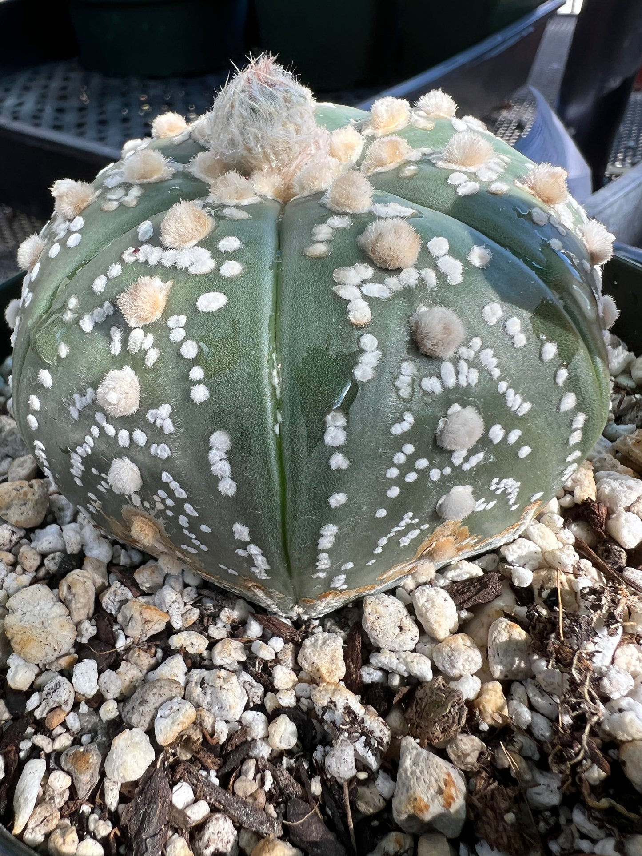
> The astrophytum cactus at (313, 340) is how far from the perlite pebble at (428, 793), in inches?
2.2
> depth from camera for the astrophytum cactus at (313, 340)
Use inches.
4.1
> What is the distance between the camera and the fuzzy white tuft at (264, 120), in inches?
4.5
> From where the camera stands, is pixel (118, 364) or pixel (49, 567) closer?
pixel (118, 364)
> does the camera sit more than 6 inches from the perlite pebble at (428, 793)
No.
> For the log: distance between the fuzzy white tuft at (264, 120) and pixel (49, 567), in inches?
2.8
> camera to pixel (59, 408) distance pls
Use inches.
4.4
